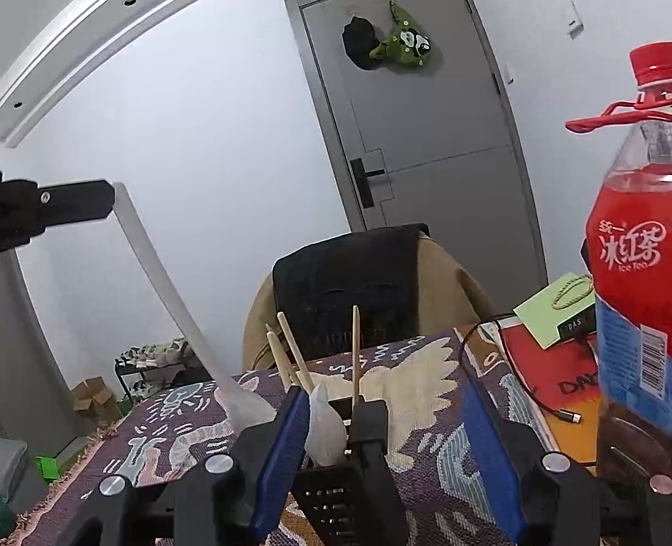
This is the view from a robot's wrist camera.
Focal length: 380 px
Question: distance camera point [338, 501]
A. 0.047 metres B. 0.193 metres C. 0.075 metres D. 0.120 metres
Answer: B

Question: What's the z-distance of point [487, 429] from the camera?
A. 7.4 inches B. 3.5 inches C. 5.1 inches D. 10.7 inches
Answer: B

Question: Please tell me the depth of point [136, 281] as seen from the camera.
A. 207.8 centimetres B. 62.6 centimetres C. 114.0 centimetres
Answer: A

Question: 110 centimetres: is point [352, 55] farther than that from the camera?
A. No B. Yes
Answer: B

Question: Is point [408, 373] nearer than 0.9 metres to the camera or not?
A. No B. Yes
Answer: B

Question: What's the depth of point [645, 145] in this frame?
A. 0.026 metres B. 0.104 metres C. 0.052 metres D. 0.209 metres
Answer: B

